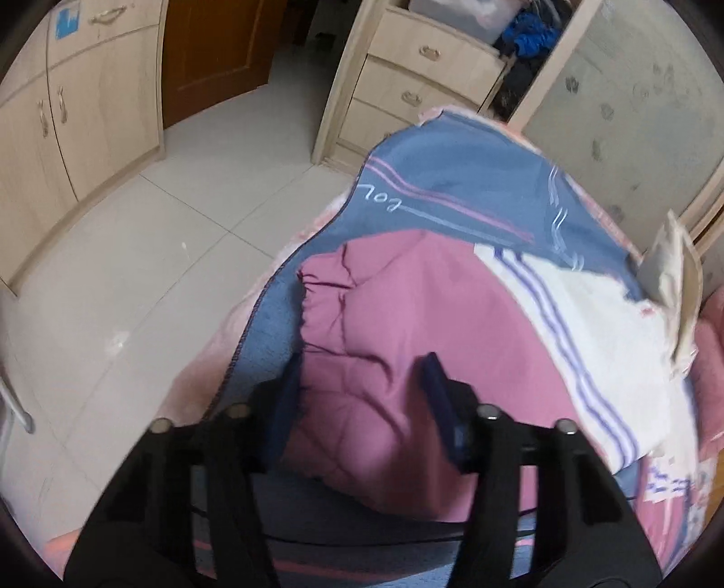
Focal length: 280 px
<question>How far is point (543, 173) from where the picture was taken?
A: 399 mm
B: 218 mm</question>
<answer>A</answer>
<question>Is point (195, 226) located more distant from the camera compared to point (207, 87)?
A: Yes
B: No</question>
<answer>B</answer>
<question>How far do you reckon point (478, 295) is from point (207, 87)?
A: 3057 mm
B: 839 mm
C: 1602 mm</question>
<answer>C</answer>
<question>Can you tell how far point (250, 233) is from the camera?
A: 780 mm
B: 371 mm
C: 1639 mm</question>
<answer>A</answer>
